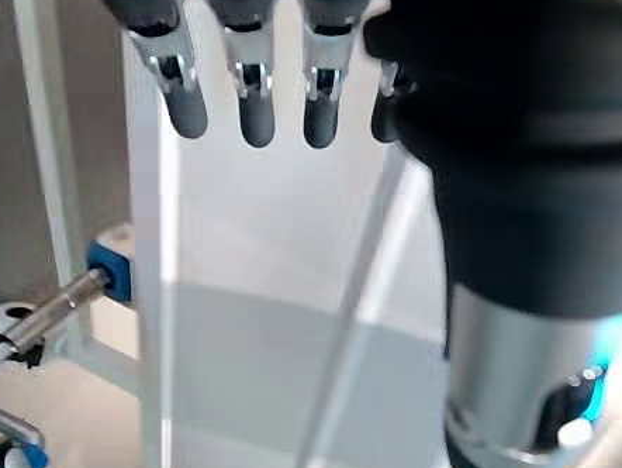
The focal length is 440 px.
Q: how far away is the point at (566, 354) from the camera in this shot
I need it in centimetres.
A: 6.4
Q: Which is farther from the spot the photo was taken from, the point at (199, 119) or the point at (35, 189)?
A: point at (35, 189)
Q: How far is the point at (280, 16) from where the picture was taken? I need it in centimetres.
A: 18.2
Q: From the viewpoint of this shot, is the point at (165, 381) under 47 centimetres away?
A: yes
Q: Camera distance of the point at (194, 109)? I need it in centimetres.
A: 16.5
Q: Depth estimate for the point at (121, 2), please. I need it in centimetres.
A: 8.8
